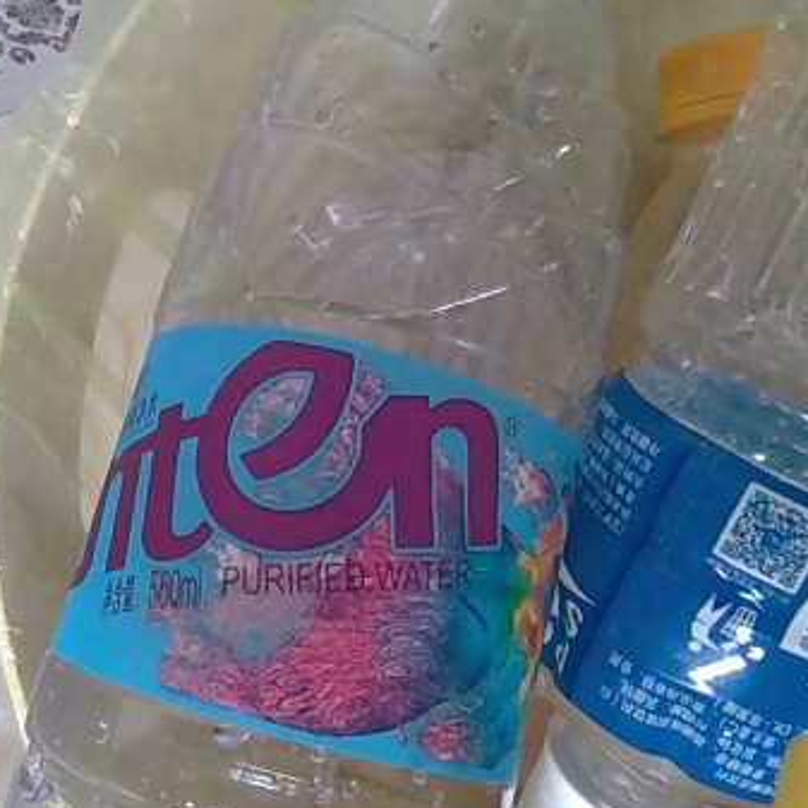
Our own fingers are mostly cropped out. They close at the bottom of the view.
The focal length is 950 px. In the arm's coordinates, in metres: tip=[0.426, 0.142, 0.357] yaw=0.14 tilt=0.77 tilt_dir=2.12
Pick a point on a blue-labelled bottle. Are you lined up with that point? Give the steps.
Blue-labelled bottle: pixel (264, 782)
Going straight down, the gripper lands at: (414, 764)
Error right in the image ~ -0.016 m
Error up in the image ~ -0.002 m
Image right, in the arm's axes = (cos(yaw), sin(yaw)) = (cos(0.14), sin(0.14)) = (0.990, 0.140)
Image up, in the arm's axes = (-sin(yaw), cos(yaw)) = (-0.140, 0.990)
Move = error right * image right + error up * image up = -0.016 * (0.990, 0.140) + (-0.002) * (-0.140, 0.990) = (-0.016, -0.004) m
Target = tip + move = (0.426, 0.142) + (-0.016, -0.004) = (0.410, 0.138) m
Distance to move = sqrt((-0.016)**2 + (-0.004)**2) = 0.016 m
Lined up (within 0.02 m)? 0.016 < 0.02, so yes
